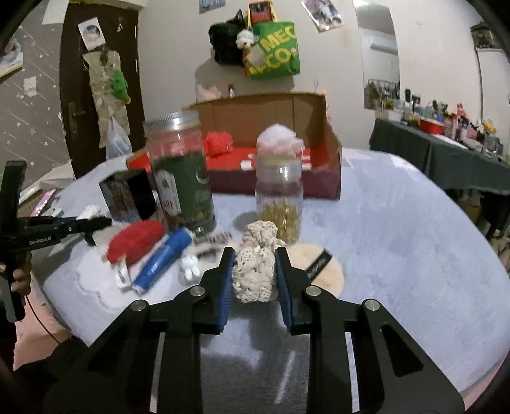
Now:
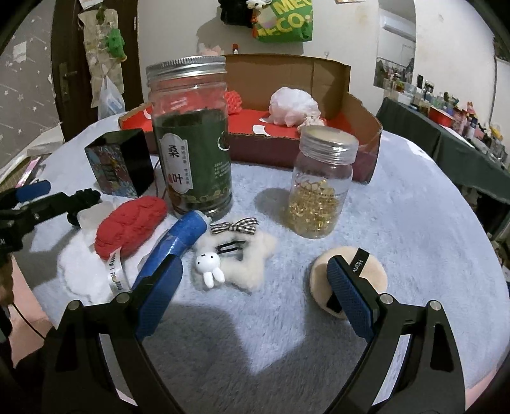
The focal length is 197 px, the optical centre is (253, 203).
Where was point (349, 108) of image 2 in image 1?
[326, 135]
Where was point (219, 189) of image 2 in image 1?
[201, 211]
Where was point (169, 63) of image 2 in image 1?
[159, 119]
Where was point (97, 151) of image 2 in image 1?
[109, 185]
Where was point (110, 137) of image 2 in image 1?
[119, 175]
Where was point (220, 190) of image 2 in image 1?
[202, 213]
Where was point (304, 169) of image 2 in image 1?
[263, 191]
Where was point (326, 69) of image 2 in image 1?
[304, 102]
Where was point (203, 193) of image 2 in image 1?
[189, 215]
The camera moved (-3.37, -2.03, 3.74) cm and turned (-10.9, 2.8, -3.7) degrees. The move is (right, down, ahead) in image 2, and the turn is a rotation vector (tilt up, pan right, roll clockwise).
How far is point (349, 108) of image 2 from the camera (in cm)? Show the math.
In image 1: (326, 135)
Lens distortion: too large to triangulate
Depth: about 29.6 cm
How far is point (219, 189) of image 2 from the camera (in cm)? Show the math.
In image 1: (201, 211)
Lens distortion: small
Corrected for the turn = (201, 211) rotated by (10.9, -2.8, 3.7) degrees = (191, 169)
Disparity in x = 191 - 219 = -28 px
Pixels from centre = 191 - 253 = -62 px
Depth = (focal length * move right - pixels from centre * move ahead) / disparity = (197 * (-3.37) - (-62) * 3.74) / (-28) = (-663.89 - (-231.88)) / (-28) = -432.01 / (-28) = 15.4 cm
